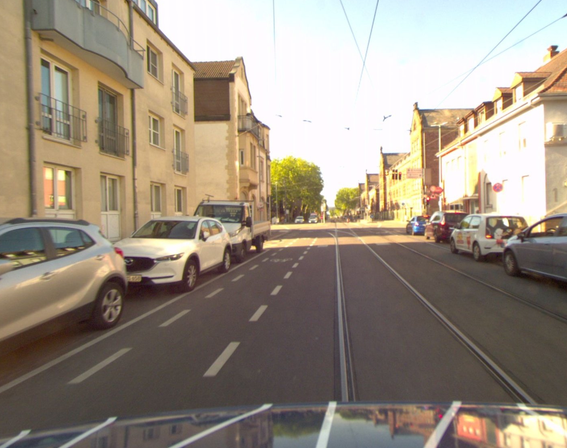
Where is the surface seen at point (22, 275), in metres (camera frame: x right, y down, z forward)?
(-2.92, 0.59, 4.67)

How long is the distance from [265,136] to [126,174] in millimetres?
27389

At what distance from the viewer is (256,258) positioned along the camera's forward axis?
15254 mm

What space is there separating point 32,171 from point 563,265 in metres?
11.4

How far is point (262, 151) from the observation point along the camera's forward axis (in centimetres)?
3638

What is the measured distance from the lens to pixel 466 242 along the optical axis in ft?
36.7

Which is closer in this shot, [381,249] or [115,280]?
[115,280]

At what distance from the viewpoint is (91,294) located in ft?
18.0

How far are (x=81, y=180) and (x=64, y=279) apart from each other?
6908 millimetres

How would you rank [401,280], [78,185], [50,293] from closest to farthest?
1. [50,293]
2. [401,280]
3. [78,185]

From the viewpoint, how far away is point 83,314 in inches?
210

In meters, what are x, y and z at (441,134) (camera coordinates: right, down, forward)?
(29.77, -16.62, 64.58)

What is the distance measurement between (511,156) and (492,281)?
17693 mm

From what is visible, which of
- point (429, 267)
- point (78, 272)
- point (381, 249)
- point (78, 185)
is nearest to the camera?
point (78, 272)

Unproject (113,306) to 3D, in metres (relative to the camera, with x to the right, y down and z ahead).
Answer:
(-2.51, 1.24, 6.02)

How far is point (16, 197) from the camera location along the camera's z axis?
29.6 feet

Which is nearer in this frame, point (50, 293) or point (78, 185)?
point (50, 293)

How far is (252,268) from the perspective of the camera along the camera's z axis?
12.6m

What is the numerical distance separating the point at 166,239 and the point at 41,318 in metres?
5.70

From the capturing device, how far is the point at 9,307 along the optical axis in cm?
418

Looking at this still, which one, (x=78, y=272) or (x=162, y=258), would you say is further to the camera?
(x=162, y=258)

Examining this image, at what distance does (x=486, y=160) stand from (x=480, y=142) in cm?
168

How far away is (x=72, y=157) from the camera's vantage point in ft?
35.3
